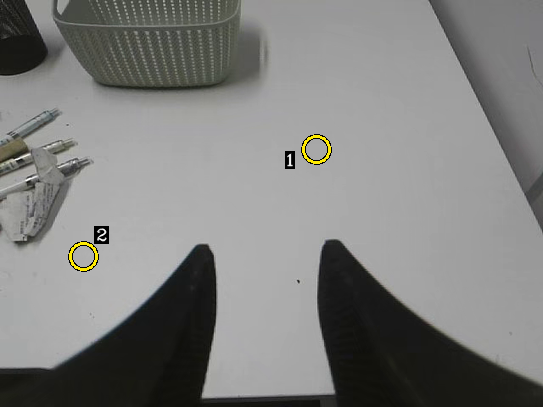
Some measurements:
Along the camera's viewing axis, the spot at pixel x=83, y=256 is 0.374 m out.
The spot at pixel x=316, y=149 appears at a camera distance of 0.451 m.
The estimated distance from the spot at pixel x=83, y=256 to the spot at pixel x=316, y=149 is 0.251 m.
